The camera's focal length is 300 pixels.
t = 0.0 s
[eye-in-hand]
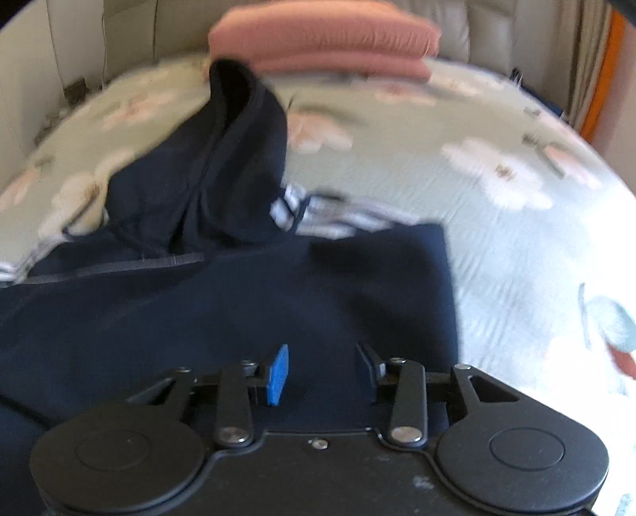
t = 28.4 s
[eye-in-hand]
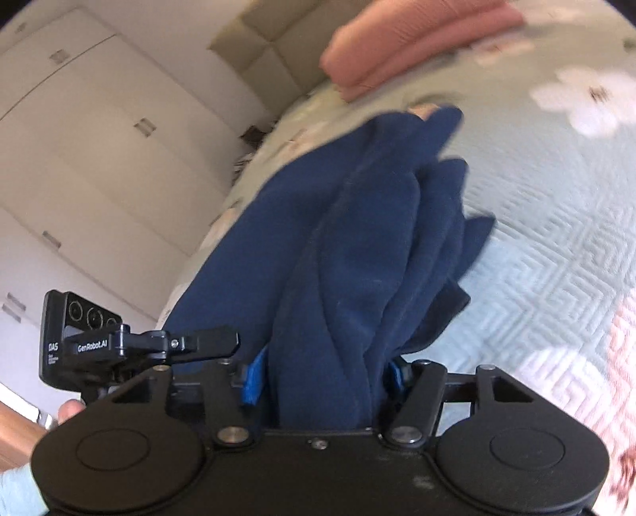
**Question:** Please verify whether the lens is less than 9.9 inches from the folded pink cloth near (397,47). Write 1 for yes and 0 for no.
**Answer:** 0

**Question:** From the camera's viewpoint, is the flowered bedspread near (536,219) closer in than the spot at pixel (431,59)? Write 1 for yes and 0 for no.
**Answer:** 1

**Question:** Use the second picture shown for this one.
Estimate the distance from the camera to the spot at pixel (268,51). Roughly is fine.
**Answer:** 43 inches.

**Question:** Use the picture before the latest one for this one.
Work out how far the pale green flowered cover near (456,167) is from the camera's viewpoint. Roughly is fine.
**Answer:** 14 inches.

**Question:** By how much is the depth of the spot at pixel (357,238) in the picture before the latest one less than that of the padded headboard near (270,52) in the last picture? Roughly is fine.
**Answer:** 34 inches.

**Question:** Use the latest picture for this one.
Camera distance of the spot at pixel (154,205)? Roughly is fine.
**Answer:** 55 inches.

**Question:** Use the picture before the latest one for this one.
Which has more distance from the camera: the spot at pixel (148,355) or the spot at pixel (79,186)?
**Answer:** The spot at pixel (79,186).

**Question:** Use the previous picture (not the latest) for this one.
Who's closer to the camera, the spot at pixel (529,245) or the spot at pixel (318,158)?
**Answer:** The spot at pixel (529,245).

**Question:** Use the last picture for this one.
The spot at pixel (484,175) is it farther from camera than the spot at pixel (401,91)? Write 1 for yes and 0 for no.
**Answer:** 0

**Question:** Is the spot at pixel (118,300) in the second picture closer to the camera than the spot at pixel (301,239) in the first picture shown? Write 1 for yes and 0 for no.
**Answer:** 0

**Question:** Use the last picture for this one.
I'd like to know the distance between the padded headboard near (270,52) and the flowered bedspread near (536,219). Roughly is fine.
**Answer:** 56 inches.

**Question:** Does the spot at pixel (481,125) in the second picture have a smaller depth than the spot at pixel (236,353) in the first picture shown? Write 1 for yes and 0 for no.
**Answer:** 0

